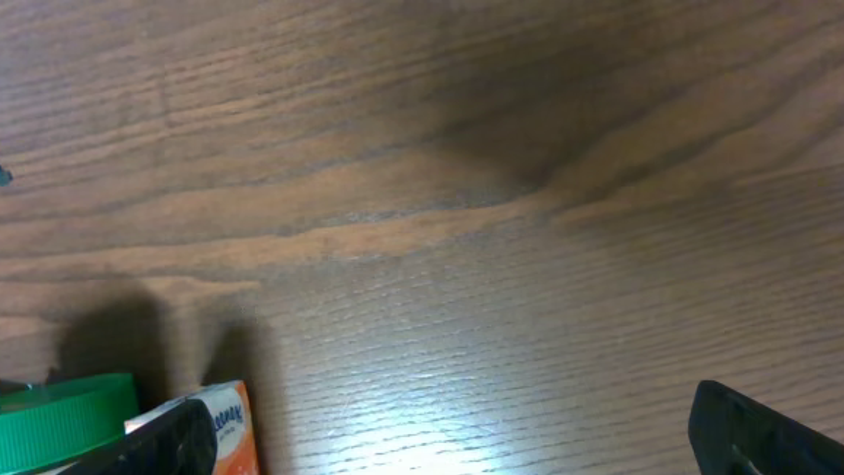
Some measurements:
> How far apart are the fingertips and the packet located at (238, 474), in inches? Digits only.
6.0
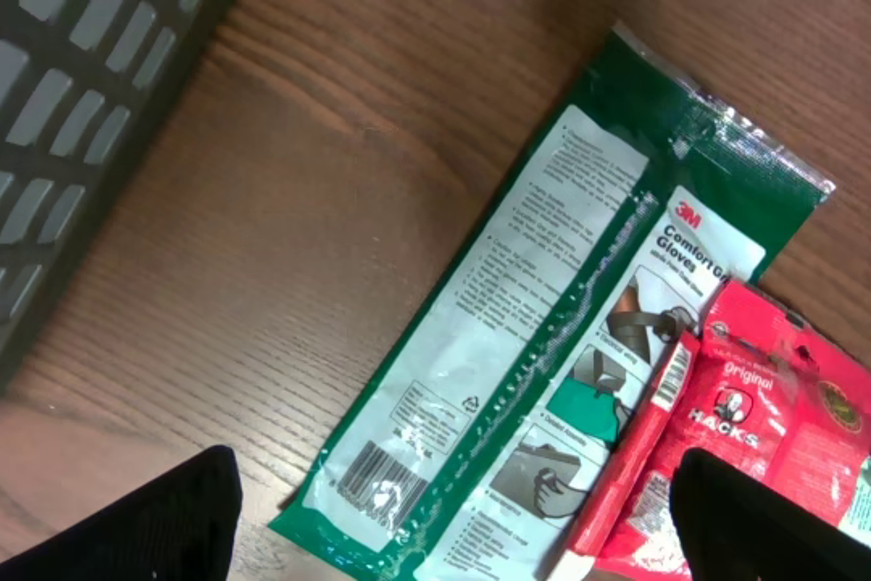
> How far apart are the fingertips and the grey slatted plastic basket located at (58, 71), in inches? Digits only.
6.7
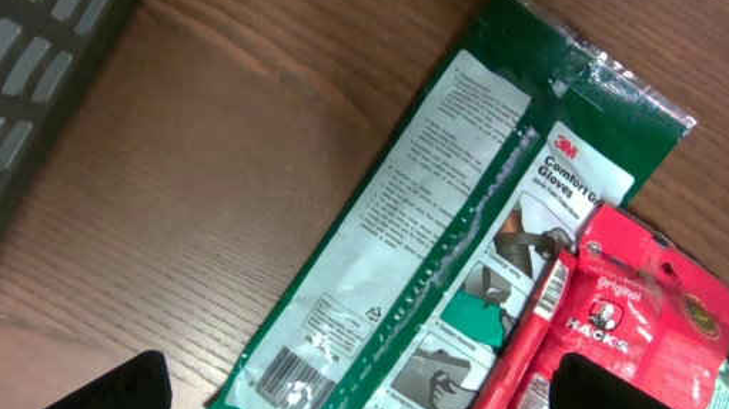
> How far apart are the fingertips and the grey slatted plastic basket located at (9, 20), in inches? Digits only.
6.7
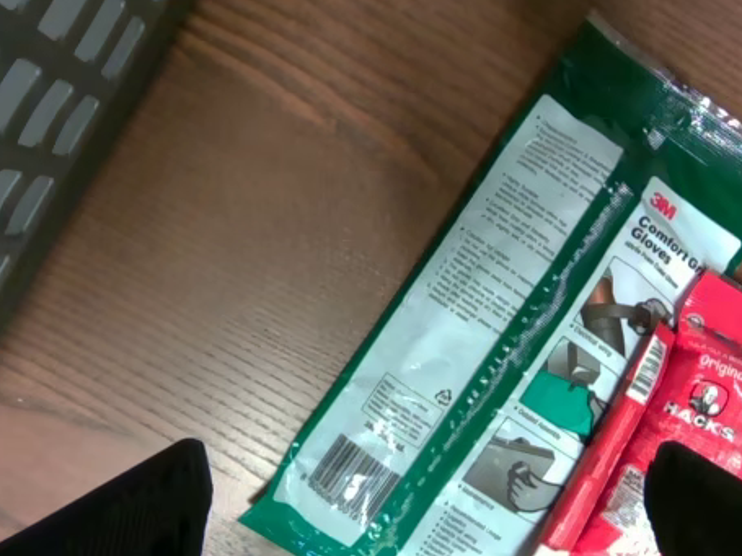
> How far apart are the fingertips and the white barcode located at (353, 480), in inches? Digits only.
7.0
